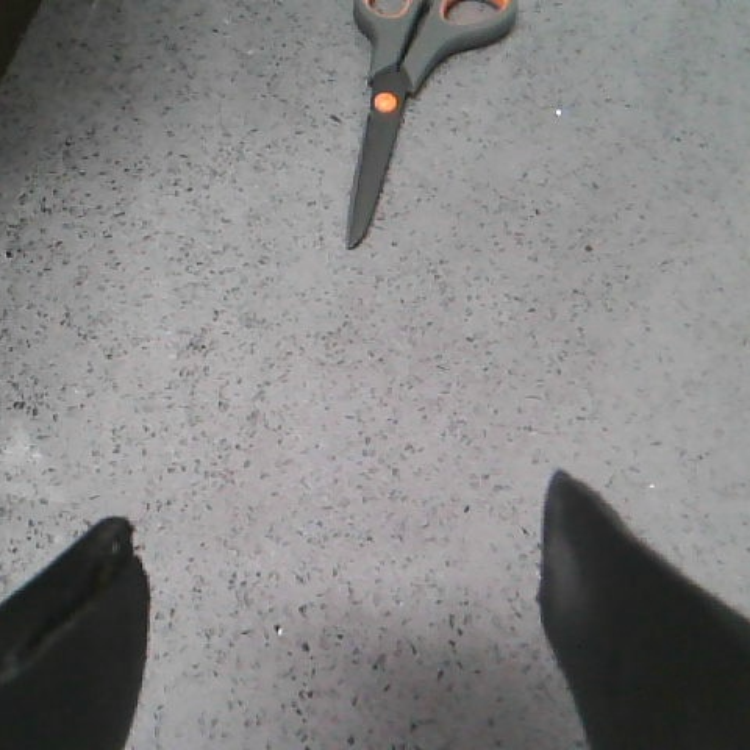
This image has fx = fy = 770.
aim check on the scissors, tolerance 4.4 centimeters
True or false?
false
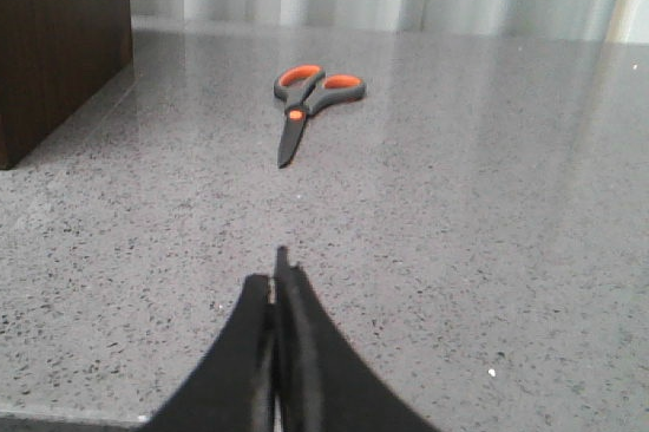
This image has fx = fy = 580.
aim check on the scissors at (307, 91), tolerance 2 centimeters
True or false?
false
